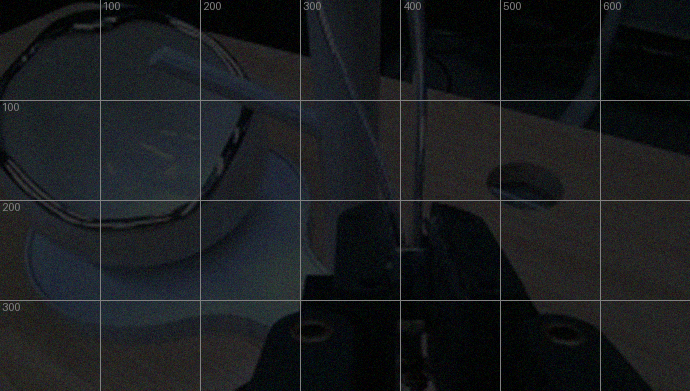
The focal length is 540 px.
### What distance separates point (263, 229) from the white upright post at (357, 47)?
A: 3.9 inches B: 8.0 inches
B

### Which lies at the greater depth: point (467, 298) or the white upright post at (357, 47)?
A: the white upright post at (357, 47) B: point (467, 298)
A

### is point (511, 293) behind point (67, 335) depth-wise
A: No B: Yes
A

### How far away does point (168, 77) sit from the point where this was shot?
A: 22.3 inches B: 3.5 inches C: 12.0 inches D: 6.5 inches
C

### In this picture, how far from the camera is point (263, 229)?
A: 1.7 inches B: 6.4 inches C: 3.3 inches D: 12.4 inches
D

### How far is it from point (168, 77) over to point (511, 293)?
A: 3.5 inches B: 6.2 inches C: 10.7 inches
C

